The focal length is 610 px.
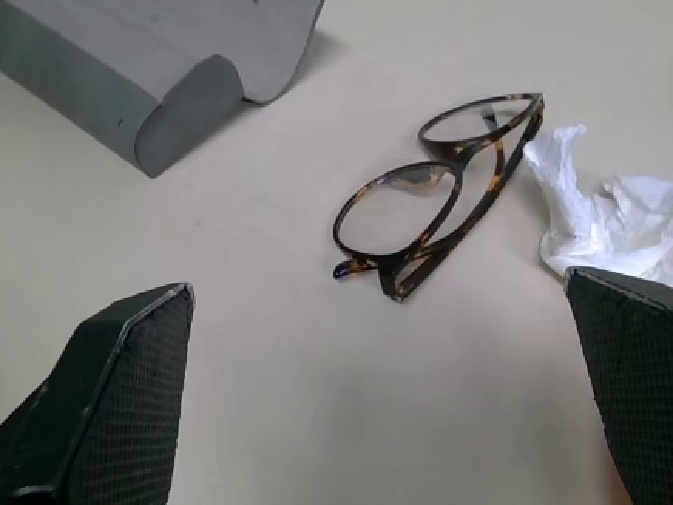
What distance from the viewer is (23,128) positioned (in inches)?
10.36

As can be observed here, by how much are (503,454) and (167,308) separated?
136 millimetres

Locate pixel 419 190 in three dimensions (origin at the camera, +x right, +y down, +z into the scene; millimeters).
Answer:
(35, -26, 258)

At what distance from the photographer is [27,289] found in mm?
210

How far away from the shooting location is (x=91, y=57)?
0.250 meters

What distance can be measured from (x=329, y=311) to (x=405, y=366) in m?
0.033

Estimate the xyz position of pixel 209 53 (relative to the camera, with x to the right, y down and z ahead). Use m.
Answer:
(-0.064, -0.101, 0.307)

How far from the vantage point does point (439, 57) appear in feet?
1.060

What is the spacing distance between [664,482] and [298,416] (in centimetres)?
12.9

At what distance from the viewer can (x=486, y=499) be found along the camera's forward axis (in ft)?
0.583

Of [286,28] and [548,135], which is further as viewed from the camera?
[286,28]

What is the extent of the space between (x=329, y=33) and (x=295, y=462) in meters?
0.235

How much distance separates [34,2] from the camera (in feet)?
0.996

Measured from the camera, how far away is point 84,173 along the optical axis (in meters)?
0.249

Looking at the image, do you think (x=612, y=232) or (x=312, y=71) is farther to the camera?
(x=312, y=71)

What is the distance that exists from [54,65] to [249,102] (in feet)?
0.278

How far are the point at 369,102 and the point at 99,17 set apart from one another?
0.473 feet

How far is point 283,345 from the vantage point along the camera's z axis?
0.676ft

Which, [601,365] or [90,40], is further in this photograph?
[90,40]

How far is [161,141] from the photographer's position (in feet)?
0.794

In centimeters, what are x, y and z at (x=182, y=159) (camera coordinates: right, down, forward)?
(-6.5, -4.0, 25.8)

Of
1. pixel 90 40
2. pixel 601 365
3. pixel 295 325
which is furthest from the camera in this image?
pixel 90 40

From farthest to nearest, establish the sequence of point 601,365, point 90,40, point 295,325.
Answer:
point 90,40 → point 295,325 → point 601,365
